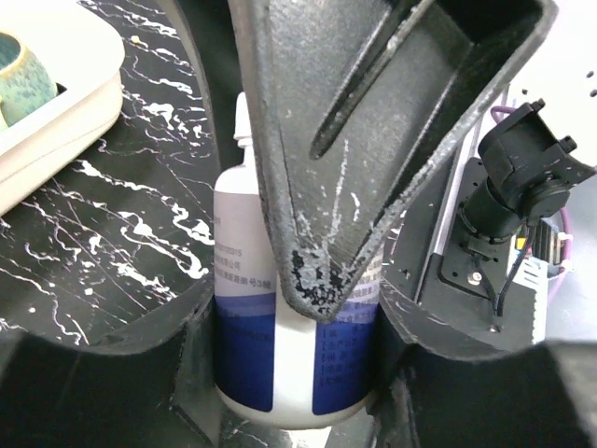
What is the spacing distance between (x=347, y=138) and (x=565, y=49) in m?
0.65

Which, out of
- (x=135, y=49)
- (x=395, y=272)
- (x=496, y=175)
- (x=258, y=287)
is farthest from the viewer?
(x=135, y=49)

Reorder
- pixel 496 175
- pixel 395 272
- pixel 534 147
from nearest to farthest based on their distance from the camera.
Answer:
pixel 534 147 → pixel 496 175 → pixel 395 272

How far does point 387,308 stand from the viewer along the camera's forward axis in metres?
0.10

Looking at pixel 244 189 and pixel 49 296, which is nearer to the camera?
pixel 244 189

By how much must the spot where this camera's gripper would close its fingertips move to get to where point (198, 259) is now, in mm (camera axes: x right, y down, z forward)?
(-103, 13, 226)

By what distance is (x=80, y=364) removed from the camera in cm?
3.2

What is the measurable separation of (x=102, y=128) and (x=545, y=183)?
47.1 cm

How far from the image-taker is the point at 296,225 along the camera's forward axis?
0.239ft

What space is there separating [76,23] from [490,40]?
1.729 ft

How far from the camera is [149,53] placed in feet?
1.78

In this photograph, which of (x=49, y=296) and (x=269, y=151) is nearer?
(x=269, y=151)

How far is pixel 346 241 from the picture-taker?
7.6cm

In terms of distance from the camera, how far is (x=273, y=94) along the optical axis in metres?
0.07

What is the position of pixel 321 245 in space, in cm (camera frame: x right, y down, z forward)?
(0.4, 0.4, 7.5)

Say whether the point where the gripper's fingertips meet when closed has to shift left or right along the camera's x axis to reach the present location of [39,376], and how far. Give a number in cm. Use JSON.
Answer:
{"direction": "left", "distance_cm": 2.3}

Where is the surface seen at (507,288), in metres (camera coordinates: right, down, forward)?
(0.219, 0.065, 0.380)

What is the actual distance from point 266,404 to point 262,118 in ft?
0.23

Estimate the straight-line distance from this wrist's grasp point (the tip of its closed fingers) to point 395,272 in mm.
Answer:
271

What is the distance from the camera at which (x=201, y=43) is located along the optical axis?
126 mm

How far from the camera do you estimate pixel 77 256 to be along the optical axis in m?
0.36

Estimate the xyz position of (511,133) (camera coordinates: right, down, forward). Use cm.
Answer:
(19.7, -8.7, 33.5)

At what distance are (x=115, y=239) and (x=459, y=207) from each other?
389 millimetres

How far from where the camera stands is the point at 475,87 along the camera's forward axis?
0.249ft

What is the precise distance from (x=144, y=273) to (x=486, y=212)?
0.36 metres

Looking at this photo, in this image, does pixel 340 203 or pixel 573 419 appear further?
pixel 340 203

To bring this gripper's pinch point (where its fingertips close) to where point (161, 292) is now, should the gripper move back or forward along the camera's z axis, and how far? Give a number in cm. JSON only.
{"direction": "forward", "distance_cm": 20.3}
